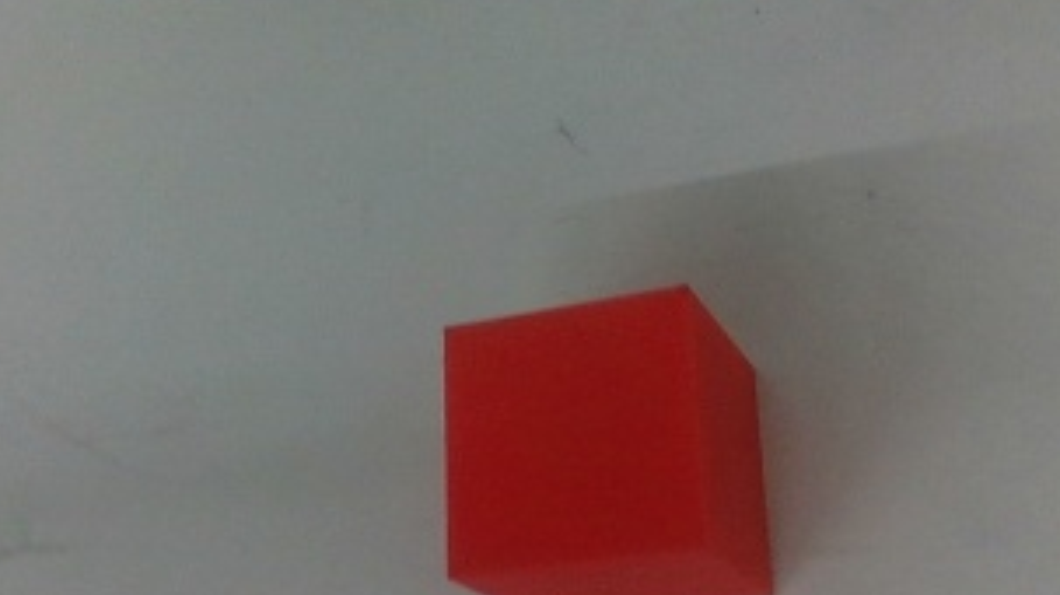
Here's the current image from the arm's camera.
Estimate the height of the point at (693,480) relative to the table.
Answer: Approximately 59 mm
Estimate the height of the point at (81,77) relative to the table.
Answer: Approximately 0 mm
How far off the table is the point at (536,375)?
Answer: Approximately 61 mm
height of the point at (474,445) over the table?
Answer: Approximately 61 mm
